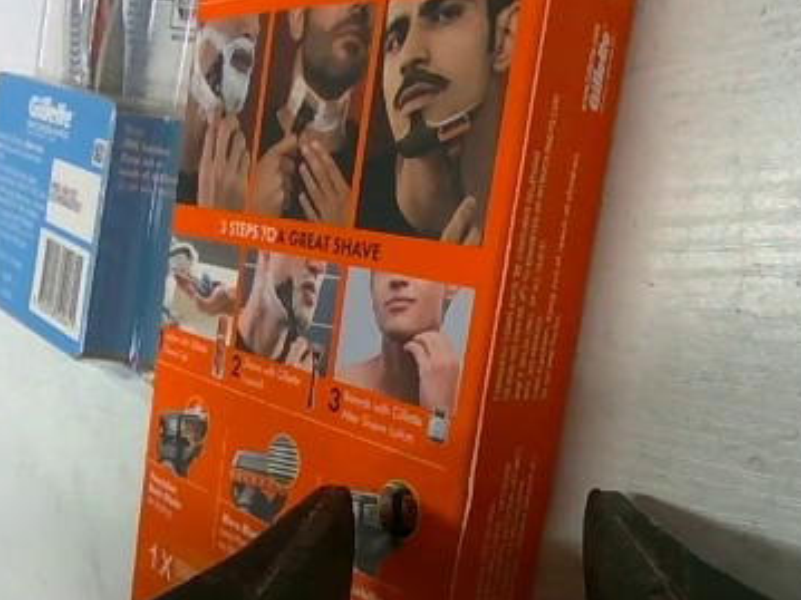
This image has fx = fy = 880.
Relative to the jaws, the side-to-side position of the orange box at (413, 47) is 0.3 inches left.
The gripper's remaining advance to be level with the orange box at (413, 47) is 2.2 inches.
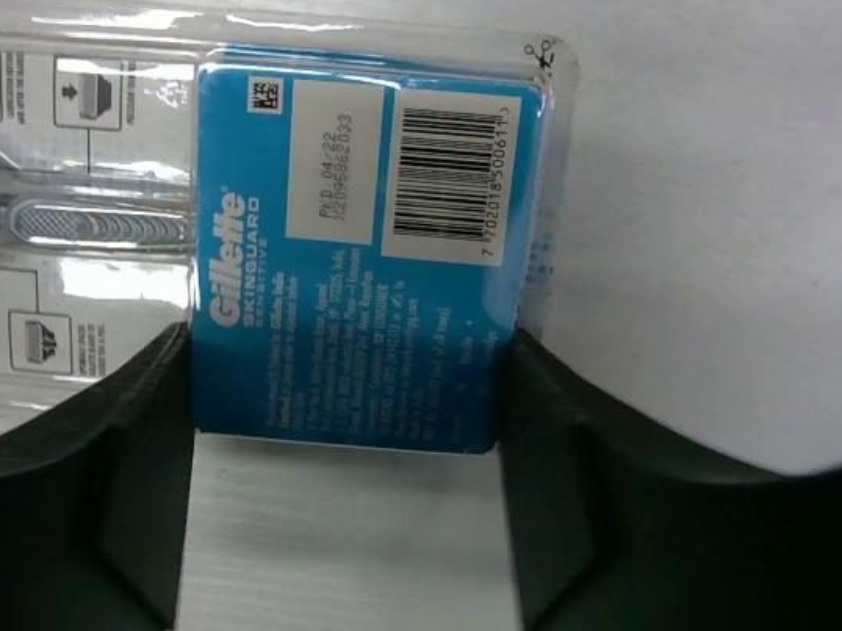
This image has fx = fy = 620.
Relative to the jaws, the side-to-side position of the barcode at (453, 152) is 0.8 inches right.
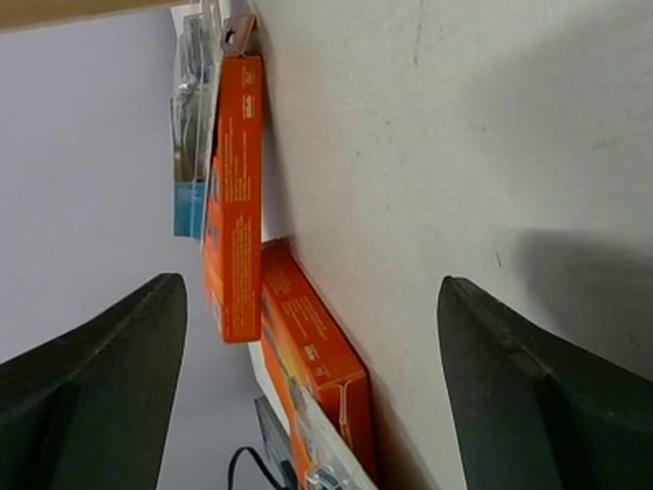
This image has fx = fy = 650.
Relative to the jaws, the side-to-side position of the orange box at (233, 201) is 1.7 inches left.
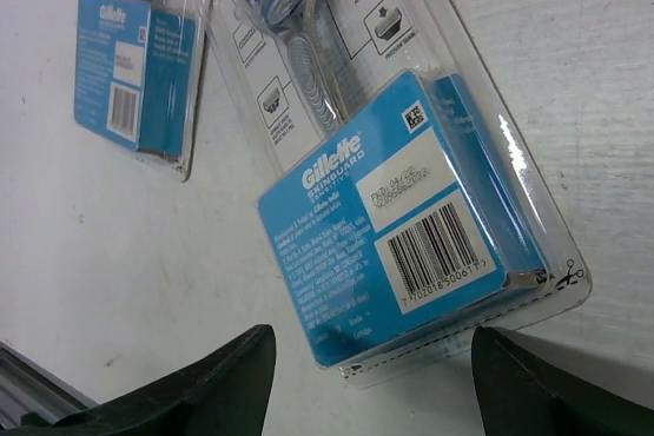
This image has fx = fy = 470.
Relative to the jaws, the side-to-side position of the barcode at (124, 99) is 5.0 inches left.
